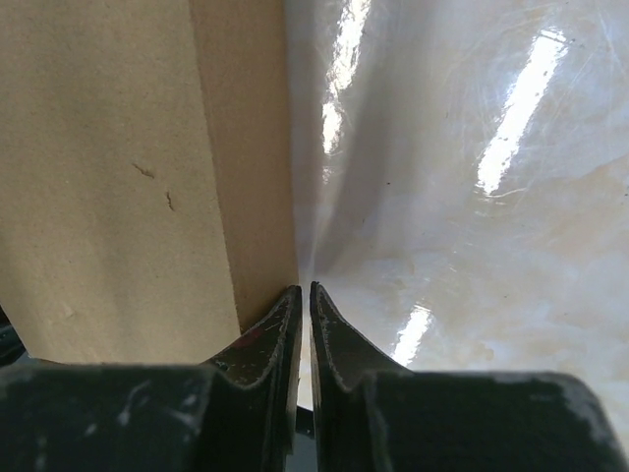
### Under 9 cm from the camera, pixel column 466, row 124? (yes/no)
No.

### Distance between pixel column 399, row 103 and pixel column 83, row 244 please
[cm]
Roughly 10.1 cm.

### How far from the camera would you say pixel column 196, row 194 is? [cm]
Roughly 8.8 cm.

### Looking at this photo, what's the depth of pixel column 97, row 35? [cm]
Roughly 7.9 cm.

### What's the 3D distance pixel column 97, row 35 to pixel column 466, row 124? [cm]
Roughly 9.7 cm.

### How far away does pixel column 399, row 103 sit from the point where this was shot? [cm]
Roughly 11.6 cm.

